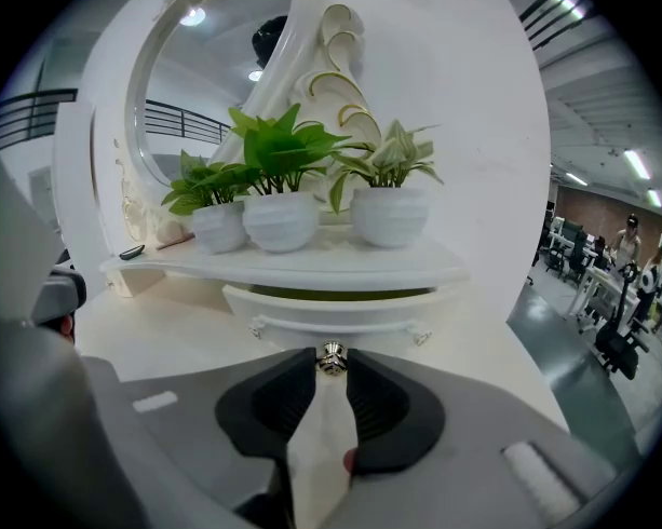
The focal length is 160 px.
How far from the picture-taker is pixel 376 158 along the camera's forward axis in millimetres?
73

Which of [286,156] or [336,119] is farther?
[336,119]

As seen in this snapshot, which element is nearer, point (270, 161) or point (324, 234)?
point (270, 161)

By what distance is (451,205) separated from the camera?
0.194 m

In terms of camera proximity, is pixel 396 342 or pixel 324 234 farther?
pixel 324 234

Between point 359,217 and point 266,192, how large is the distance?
7.3 centimetres

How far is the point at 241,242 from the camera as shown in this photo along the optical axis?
5.38 inches

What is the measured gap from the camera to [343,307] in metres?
0.103

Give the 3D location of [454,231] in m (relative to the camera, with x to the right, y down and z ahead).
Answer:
(0.184, -0.050, 0.209)

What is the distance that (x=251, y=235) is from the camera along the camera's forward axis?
0.116 meters

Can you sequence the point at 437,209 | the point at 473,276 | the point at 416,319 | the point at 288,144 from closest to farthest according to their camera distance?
the point at 288,144 < the point at 416,319 < the point at 437,209 < the point at 473,276

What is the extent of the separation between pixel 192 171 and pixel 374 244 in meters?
0.157

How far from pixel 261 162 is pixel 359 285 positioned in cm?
9.8

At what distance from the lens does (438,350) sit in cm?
13.0

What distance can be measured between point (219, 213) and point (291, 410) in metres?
0.150

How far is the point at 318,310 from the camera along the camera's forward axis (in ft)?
0.341

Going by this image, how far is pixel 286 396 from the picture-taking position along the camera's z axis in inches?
2.75

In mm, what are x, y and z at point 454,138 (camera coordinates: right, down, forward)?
(164, -170, 156)

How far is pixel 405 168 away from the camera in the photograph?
96mm

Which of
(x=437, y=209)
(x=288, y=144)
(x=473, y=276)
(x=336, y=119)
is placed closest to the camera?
(x=288, y=144)

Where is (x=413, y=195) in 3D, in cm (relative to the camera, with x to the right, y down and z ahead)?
(5.3, -4.5, 9.5)

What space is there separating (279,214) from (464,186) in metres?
0.248

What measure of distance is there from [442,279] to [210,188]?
192 mm
